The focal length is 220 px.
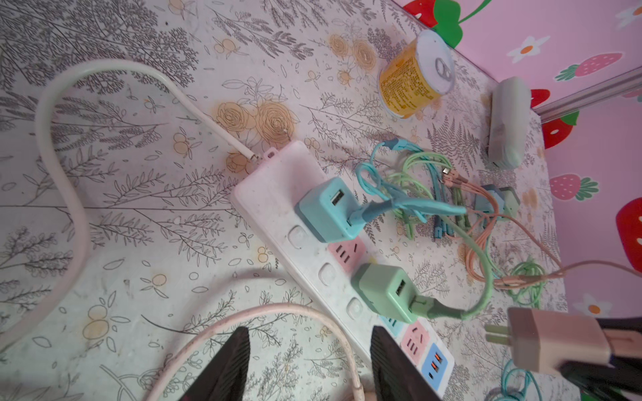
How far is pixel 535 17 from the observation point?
40.2 centimetres

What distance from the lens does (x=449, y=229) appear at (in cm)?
33.8

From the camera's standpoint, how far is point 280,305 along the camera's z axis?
6.73 inches

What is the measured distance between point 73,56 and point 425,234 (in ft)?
1.270

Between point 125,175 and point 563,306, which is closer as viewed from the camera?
point 125,175

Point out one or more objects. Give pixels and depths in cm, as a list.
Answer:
- teal charger [326,208]: 15.4 cm
- pale oblong block [507,121]: 41.0 cm
- green charger [385,291]: 17.2 cm
- yellow can [413,79]: 26.4 cm

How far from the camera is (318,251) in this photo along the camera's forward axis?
196mm

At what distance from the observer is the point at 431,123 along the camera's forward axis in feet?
1.168

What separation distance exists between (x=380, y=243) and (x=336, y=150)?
11.7 cm

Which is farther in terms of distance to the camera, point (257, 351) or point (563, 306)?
point (563, 306)

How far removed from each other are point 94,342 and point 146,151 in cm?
12.5

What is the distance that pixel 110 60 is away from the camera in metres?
0.152

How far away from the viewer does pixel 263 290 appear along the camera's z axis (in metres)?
0.200

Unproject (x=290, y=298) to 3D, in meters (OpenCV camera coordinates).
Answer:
(-0.020, 0.077, 0.211)

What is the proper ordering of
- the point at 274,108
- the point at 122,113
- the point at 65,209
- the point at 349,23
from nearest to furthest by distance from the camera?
the point at 65,209, the point at 122,113, the point at 274,108, the point at 349,23

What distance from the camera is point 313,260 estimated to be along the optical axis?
0.634 ft

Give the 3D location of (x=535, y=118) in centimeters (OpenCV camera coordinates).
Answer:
(58.4, -22.5, 58.4)

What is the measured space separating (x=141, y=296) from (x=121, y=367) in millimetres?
43
